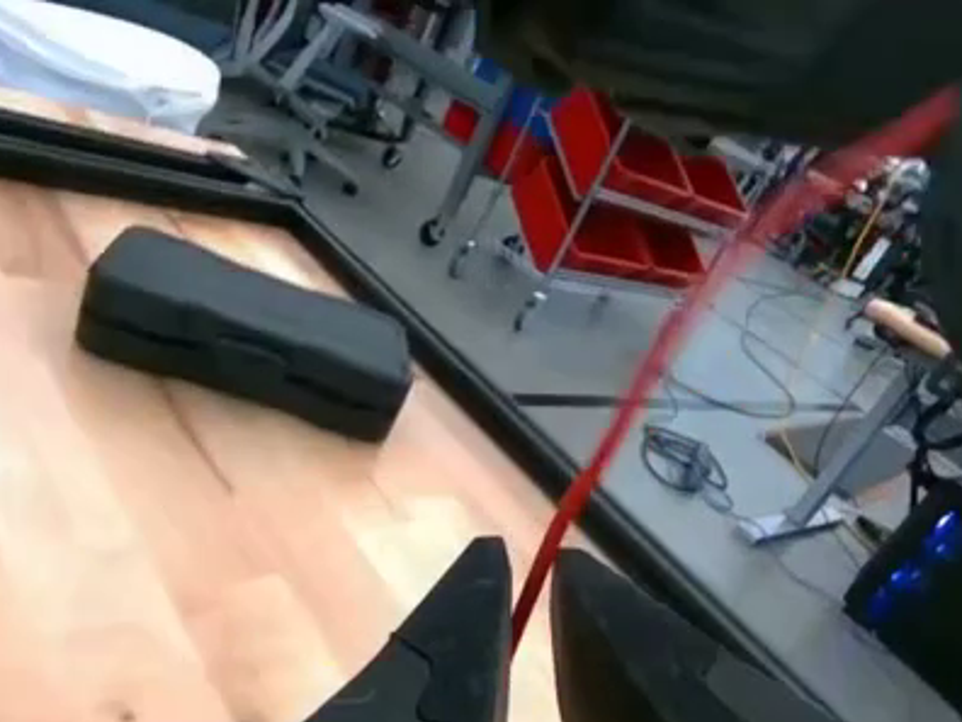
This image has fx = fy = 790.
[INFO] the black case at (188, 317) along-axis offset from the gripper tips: 10.3 inches
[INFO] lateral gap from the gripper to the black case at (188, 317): left: 5.3 inches
